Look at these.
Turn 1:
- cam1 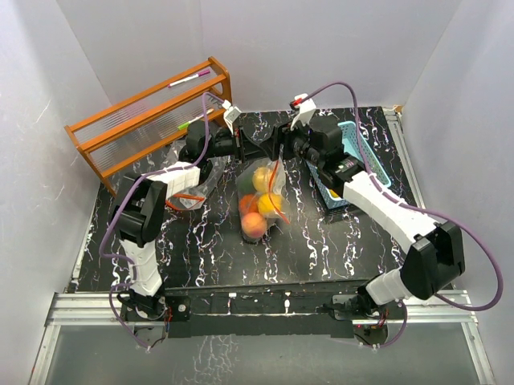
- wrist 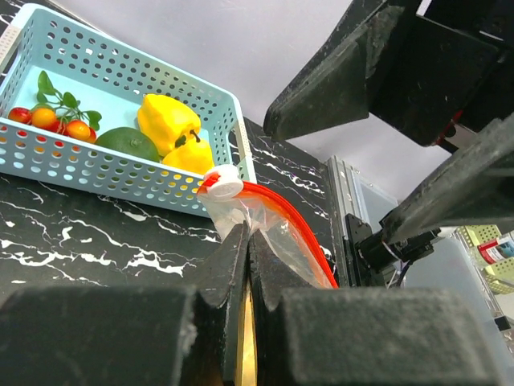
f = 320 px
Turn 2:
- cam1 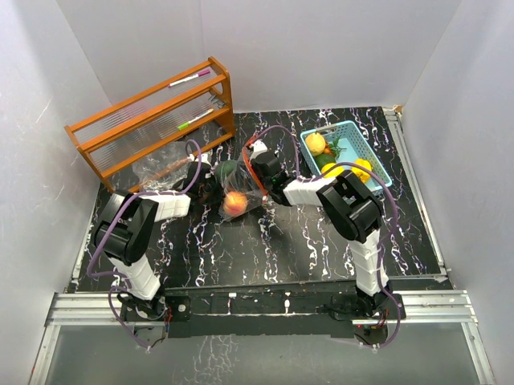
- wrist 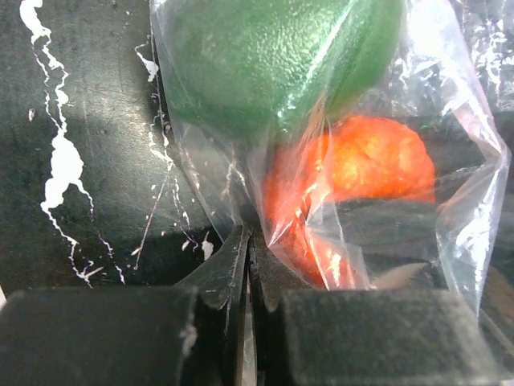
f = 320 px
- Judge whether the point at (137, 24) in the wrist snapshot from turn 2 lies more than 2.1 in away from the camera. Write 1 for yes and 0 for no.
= 1
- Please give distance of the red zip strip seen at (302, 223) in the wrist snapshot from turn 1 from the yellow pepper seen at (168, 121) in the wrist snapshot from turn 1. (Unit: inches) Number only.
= 12.1
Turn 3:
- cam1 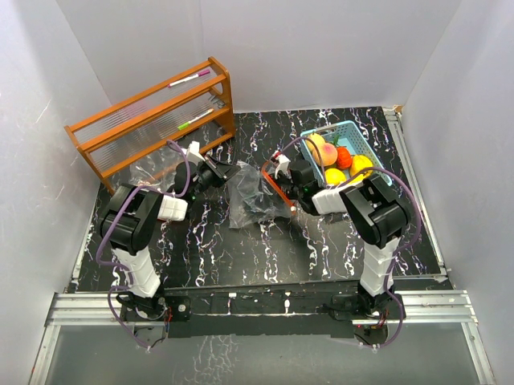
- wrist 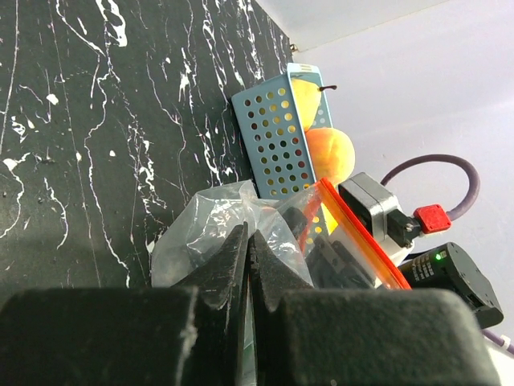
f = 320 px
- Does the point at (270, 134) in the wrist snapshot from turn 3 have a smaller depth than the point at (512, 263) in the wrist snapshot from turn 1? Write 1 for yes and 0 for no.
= 1
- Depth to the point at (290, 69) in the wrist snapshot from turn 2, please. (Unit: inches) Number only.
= 5.0
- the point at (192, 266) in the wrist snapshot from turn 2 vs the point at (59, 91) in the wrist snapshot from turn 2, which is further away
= point at (192, 266) in the wrist snapshot from turn 2
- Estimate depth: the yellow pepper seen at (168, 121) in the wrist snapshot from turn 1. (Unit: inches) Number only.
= 16.4
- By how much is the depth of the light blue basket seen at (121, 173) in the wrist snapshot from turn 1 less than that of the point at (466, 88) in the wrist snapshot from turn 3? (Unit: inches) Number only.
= 12.8
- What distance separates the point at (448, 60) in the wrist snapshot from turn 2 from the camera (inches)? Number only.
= 7.9
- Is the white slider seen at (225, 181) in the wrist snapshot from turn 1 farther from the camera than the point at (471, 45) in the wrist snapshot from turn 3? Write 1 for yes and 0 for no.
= 0
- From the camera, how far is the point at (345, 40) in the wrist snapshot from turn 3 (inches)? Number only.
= 29.9
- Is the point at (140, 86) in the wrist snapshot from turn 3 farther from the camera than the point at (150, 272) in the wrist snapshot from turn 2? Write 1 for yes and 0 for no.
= 1
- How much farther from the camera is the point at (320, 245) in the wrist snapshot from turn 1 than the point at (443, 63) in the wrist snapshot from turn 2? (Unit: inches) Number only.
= 13.7
